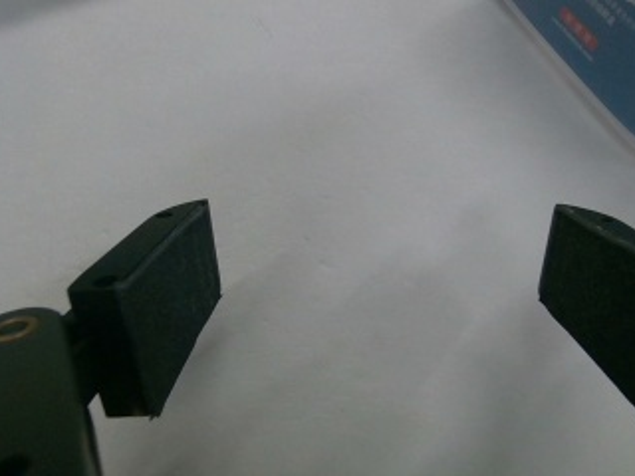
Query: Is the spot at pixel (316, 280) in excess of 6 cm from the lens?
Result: Yes
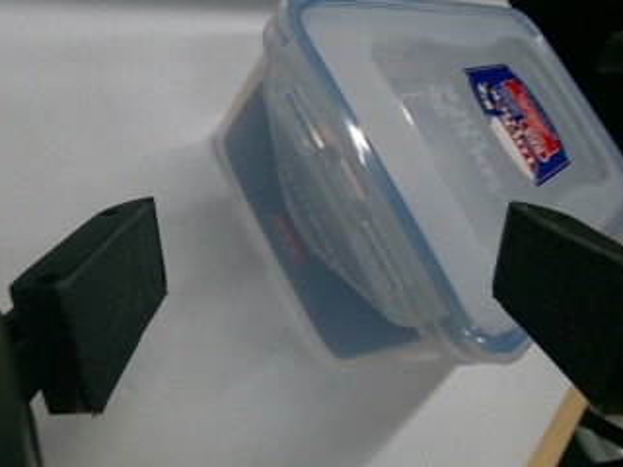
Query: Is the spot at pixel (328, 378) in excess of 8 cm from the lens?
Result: Yes
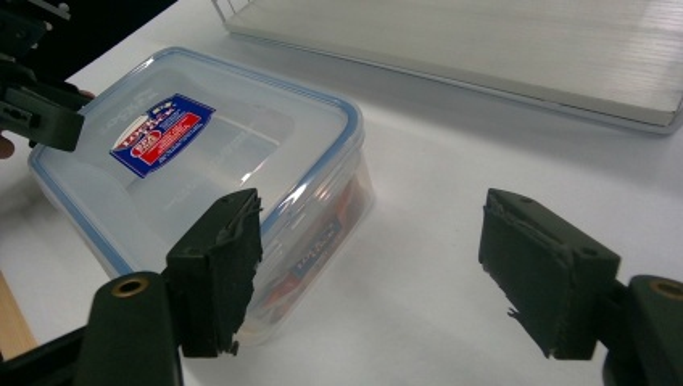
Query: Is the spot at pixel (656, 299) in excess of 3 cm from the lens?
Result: Yes
